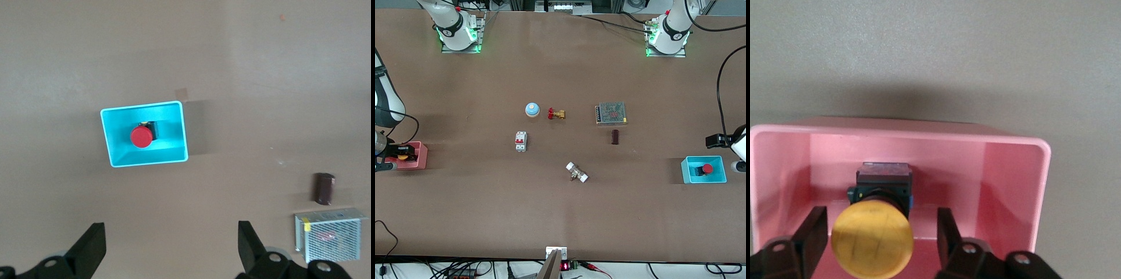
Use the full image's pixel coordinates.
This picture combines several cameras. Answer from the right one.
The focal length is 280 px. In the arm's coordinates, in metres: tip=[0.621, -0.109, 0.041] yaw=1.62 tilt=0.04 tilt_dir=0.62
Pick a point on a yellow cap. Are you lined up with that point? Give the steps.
Yellow cap: at (872, 249)
Spot straight below the gripper: (883, 221)
Gap right in the image ≈ -0.004 m
Gap up in the image ≈ 0.006 m, after correcting for the viewing angle (in raw pixels, the point is below the landing spot)
Image right, in the arm's axes = (cos(yaw), sin(yaw)) = (cos(1.62), sin(1.62)) = (-0.049, 0.999)
Image up, in the arm's axes = (-sin(yaw), cos(yaw)) = (-0.999, -0.049)
Move = gap right × image right + gap up × image up = -0.004 × (-0.049, 0.999) + 0.006 × (-0.999, -0.049) = (-0.006, -0.004) m
Target = tip + move = (0.621, -0.109) + (-0.006, -0.004) = (0.615, -0.113) m
Distance to move = √((-0.006)² + (-0.004)²) = 0.007 m
Lined up (within 0.02 m)? 0.007 < 0.02, so yes
